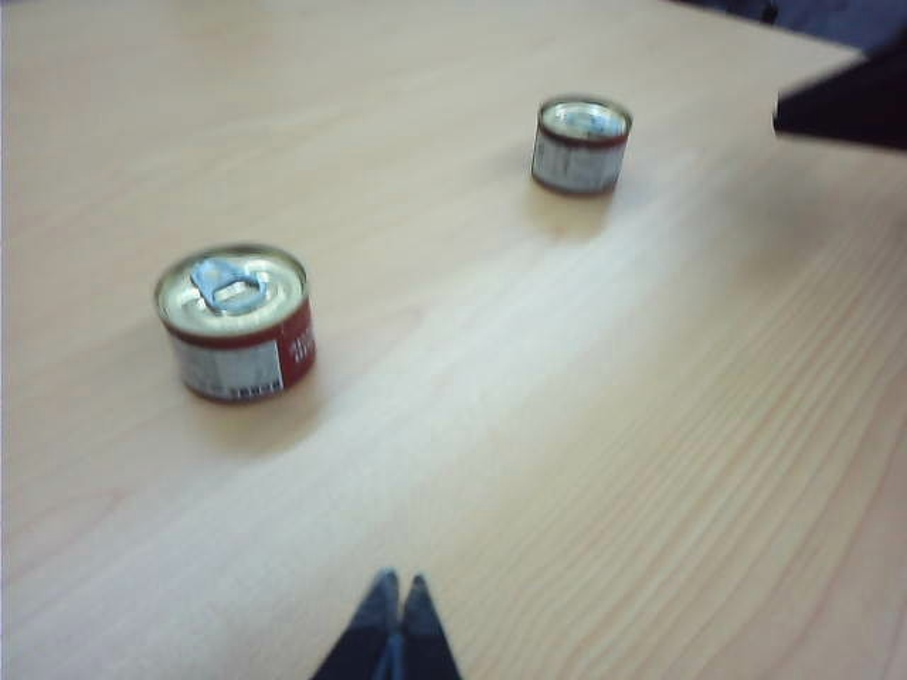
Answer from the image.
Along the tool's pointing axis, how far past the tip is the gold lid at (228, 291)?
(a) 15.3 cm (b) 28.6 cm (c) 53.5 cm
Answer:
a
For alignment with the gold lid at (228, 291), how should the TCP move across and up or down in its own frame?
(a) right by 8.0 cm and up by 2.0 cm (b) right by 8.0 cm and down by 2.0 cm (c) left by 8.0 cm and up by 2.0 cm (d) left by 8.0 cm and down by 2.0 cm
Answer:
d
